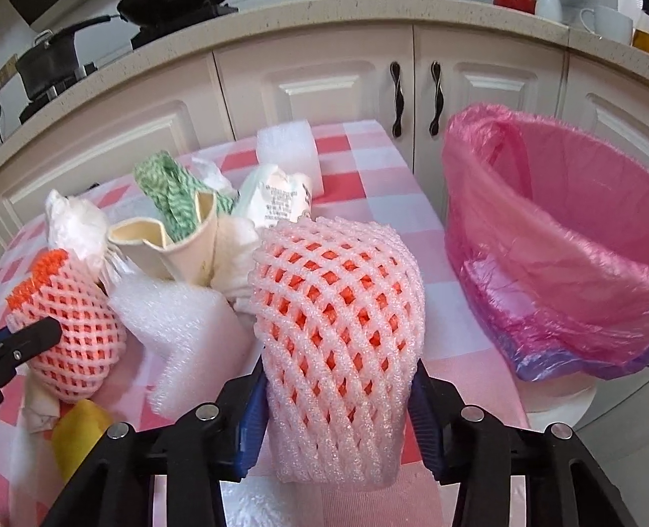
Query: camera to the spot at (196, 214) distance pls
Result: Approximately 16.3 cm.
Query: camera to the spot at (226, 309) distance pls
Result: Approximately 15.1 cm.
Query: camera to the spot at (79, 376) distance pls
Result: Approximately 14.2 cm.
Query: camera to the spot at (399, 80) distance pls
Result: Approximately 39.7 cm.
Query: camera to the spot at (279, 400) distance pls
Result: Approximately 9.5 cm.
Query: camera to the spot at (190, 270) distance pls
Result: Approximately 15.6 cm.
